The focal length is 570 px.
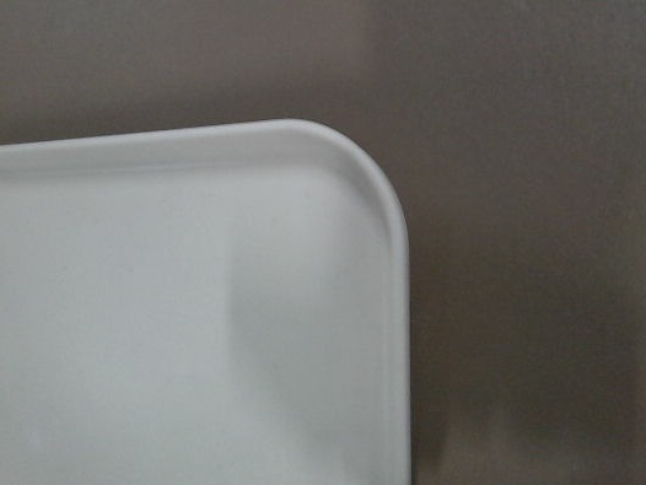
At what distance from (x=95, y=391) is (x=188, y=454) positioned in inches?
1.80

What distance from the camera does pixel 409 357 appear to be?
0.596 ft

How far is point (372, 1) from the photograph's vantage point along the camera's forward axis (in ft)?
0.615

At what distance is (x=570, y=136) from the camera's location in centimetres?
16.1

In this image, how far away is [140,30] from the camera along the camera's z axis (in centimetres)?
23.3

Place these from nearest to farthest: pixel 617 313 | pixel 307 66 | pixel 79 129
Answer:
pixel 617 313, pixel 307 66, pixel 79 129

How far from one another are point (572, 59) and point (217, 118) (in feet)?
0.412

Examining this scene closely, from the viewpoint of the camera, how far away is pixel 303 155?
0.624 ft

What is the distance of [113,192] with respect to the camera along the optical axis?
22.0 cm

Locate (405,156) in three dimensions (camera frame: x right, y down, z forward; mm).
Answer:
(27, -28, 183)

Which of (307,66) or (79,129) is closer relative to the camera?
(307,66)

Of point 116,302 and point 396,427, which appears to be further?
point 116,302

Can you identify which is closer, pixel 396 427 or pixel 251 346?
pixel 396 427

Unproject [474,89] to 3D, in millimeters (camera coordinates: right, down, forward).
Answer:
(47, -48, 173)

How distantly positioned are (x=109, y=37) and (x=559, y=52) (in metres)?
0.180

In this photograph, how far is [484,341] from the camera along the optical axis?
173 millimetres

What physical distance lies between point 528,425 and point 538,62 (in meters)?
0.108

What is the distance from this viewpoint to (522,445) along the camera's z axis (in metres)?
0.169

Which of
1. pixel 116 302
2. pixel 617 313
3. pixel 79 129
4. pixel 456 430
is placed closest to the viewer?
pixel 617 313

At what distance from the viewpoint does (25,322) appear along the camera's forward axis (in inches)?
9.27

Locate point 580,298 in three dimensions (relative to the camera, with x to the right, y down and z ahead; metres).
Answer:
(0.074, 0.016, 0.160)

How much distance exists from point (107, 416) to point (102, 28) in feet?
0.519

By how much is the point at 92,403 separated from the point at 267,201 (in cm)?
10.5
